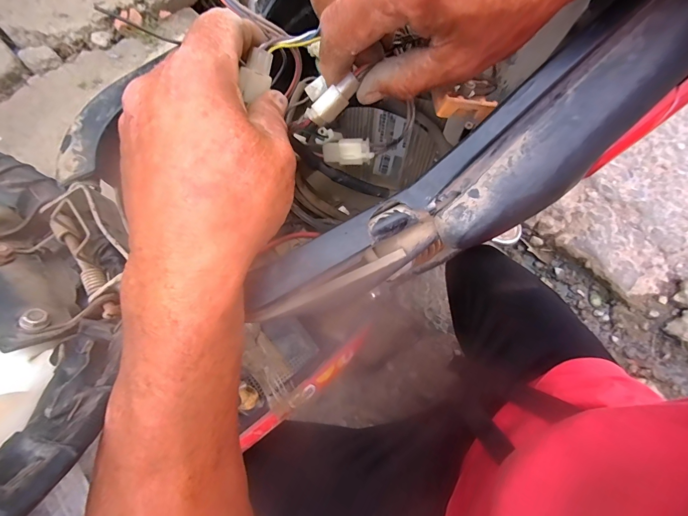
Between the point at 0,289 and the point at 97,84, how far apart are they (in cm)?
120.3

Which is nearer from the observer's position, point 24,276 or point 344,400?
point 24,276

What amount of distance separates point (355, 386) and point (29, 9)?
1.596m

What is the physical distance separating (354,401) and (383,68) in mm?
742

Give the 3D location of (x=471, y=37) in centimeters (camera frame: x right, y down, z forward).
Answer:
(5.9, -10.2, 15.9)

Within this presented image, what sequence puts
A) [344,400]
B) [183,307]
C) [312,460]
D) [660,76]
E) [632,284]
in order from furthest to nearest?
[632,284], [344,400], [312,460], [660,76], [183,307]

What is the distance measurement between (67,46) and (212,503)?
59.05 inches

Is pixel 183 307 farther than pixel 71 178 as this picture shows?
No

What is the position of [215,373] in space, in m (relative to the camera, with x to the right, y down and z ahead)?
(-0.057, 0.052, 0.154)

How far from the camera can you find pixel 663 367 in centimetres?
85.5

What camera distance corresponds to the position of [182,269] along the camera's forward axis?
5.51 inches

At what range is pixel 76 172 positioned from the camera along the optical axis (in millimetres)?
209

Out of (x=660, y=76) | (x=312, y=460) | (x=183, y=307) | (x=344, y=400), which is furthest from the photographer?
(x=344, y=400)

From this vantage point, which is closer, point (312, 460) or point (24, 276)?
point (24, 276)

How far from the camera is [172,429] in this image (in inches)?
5.69

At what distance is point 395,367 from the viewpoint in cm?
82.2

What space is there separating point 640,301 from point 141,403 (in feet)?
3.761

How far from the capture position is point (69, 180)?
0.682 ft

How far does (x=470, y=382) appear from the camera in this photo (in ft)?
1.811

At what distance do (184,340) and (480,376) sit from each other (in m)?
0.527

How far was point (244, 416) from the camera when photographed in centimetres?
44.9

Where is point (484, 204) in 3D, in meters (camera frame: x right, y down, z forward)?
(0.084, -0.032, 0.206)

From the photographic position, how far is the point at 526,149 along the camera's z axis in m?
0.199
